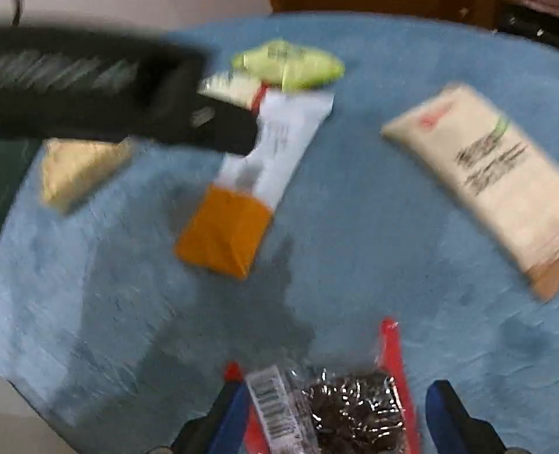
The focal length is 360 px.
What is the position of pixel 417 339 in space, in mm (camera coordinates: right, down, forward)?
(63, 51, 148)

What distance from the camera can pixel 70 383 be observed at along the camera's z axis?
0.667 ft

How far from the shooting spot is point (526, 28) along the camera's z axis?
604 mm

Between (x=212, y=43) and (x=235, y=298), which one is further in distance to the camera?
(x=212, y=43)

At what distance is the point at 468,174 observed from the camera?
16.2cm

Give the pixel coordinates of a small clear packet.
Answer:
(330, 422)

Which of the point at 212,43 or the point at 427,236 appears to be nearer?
the point at 427,236

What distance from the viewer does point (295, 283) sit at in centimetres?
18.0

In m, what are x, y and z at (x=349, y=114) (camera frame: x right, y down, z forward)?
(0.042, -0.073, 0.218)

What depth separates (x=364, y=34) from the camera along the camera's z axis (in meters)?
0.255

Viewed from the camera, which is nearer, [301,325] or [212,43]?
[301,325]

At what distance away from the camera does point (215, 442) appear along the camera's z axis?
0.079 metres

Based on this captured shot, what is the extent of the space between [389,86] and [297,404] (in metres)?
0.203

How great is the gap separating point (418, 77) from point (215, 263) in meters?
0.179

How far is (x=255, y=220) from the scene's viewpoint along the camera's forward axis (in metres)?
0.193

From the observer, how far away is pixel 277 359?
6.52 inches

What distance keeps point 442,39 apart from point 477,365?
0.237m

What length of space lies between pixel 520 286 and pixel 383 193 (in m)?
0.087
